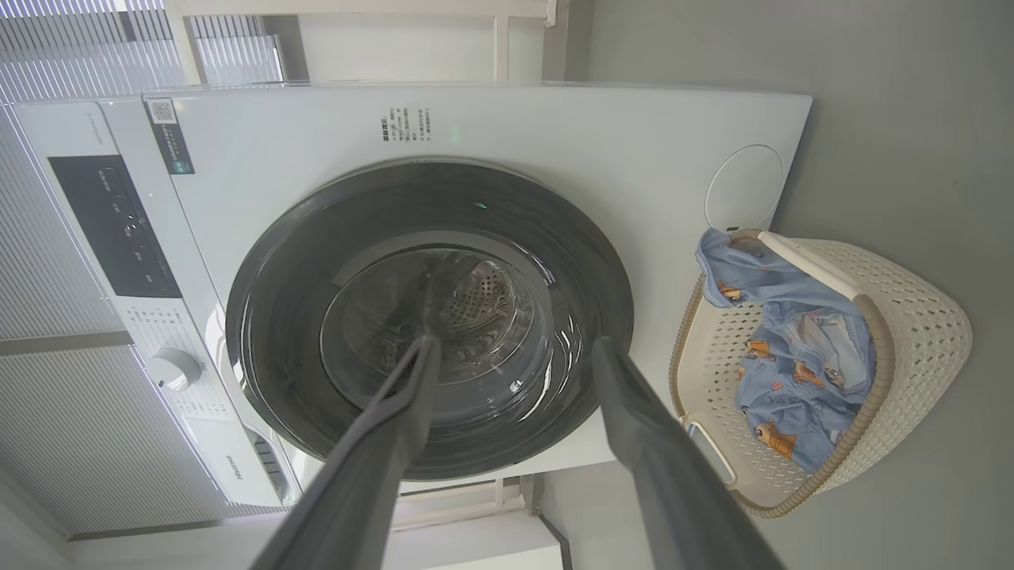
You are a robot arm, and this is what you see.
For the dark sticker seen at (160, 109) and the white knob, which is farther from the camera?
The white knob.

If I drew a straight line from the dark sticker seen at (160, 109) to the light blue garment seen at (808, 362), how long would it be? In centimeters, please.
64.9 cm.

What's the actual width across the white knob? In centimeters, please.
5.2 cm.

